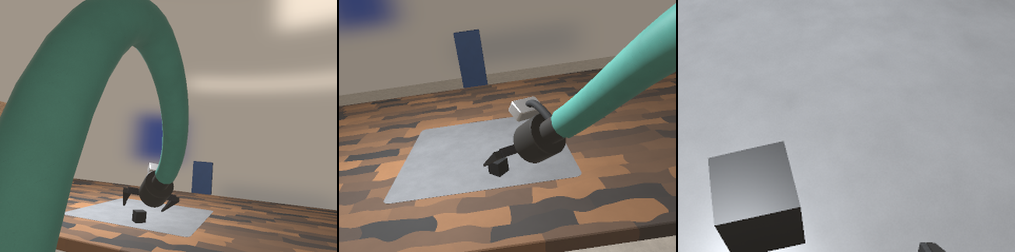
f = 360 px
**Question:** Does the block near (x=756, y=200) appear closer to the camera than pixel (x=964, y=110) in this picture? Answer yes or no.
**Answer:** Yes.

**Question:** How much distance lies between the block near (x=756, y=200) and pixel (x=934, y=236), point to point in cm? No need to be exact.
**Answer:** 8 cm.

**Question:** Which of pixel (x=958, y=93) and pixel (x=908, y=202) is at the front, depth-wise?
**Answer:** Pixel (x=908, y=202).

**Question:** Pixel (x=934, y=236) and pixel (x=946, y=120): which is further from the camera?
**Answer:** Pixel (x=946, y=120).

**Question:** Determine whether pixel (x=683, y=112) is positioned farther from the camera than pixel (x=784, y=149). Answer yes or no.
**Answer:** Yes.

